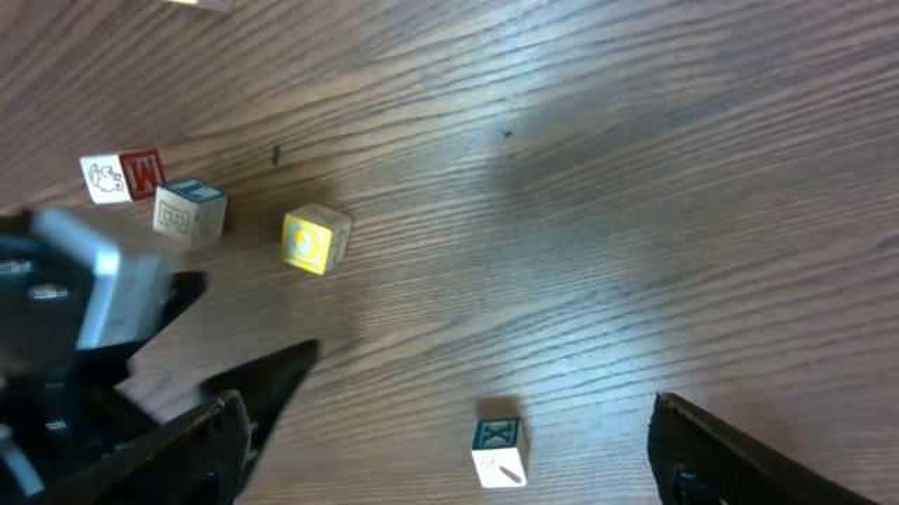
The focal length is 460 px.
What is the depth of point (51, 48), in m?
0.293
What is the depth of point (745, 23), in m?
0.207
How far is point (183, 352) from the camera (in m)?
0.357
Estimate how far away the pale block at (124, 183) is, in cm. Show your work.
Physical span ≈ 2.9 cm
Endpoints: (121, 153), (126, 201)
Apparent span = √((126 − 121)² + (201 − 153)²) = 48 px
Depth = focal length × physical span / apparent span = 460 × 2.9 / 48 = 27.8 cm
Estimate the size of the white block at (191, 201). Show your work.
Physical span ≈ 4.1 cm
Endpoints: (184, 240), (195, 179)
Apparent span = √((195 − 184)² + (240 − 179)²) = 62 px
